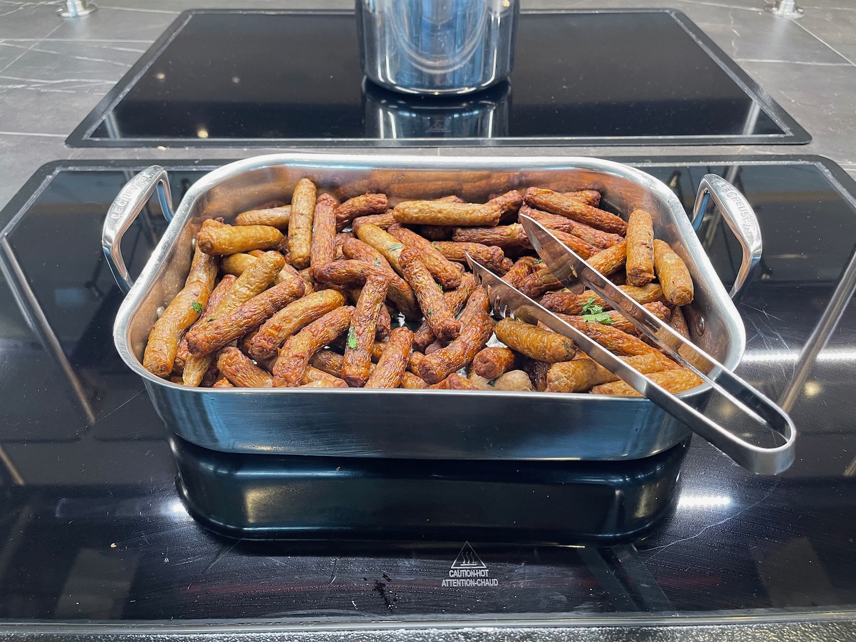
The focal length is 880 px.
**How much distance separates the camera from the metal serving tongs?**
54.3cm

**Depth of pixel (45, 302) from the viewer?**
70.5cm

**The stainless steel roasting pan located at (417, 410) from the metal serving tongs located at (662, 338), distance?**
16.1cm

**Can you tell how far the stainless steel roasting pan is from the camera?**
50.9cm

